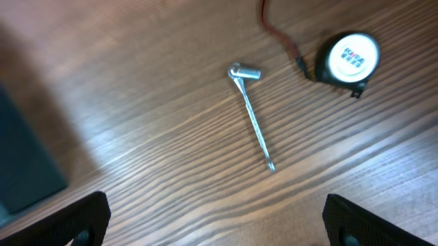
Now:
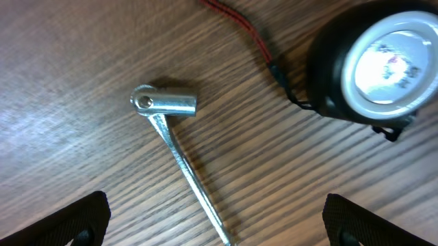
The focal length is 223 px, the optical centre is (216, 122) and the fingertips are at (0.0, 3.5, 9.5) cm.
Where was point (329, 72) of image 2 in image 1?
[324, 59]
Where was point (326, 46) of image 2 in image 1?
[322, 50]
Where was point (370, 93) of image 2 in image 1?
[343, 69]
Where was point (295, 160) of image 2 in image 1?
[308, 114]
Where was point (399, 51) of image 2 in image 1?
[354, 50]
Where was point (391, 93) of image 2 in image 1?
[353, 70]
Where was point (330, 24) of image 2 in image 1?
[325, 41]
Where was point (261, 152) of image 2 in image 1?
[290, 107]
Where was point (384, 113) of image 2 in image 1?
[350, 79]
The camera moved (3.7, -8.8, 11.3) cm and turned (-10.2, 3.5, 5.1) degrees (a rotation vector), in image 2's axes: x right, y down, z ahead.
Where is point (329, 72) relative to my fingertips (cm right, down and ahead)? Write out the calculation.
In image 1: (324, 59)
Lens distortion: small
With the camera's turn undone = (324, 59) rotated by (10.2, -3.5, -5.1) degrees = (307, 6)
Disparity in y = 6 - 72 = -66 px
Pixels from centre = 6 - 122 = -116 px
Depth = (focal length * move down - pixels from centre * move ahead) / disparity = (223 * (-8.8) - (-116) * 11.3) / (-66) = (-1962.4 - (-1310.8)) / (-66) = -651.6 / (-66) = 9.9 cm
Right of the camera = (x - centre x) * depth / focal length = (329 - 216) * 9.9 / 223 = 5.0 cm
Down from the camera = (y - centre y) * depth / focal length = (72 - 122) * 9.9 / 223 = -2.2 cm
From the fingertips = (right, down, depth) - fingertips = (5.0, -2.2, 9.9) - (0.0, 3.5, 9.5) = (5.0, -5.7, 0.4) cm
Would closing now pinch that exact spot? no
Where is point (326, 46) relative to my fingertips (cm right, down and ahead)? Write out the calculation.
In image 1: (322, 50)
Lens distortion: small
With the camera's turn undone = (322, 50) rotated by (10.2, -3.5, -5.1) degrees = (305, -4)
Disparity in y = -4 - 46 = -50 px
Pixels from centre = -4 - 122 = -126 px
Depth = (focal length * move down - pixels from centre * move ahead) / disparity = (223 * (-8.8) - (-126) * 11.3) / (-50) = (-1962.4 - (-1423.8)) / (-50) = -538.6 / (-50) = 10.8 cm
Right of the camera = (x - centre x) * depth / focal length = (326 - 216) * 10.8 / 223 = 5.3 cm
Down from the camera = (y - centre y) * depth / focal length = (46 - 122) * 10.8 / 223 = -3.7 cm
From the fingertips = (right, down, depth) - fingertips = (5.3, -3.7, 10.8) - (0.0, 3.5, 9.5) = (5.3, -7.2, 1.3) cm
Would closing now pinch that exact spot? no
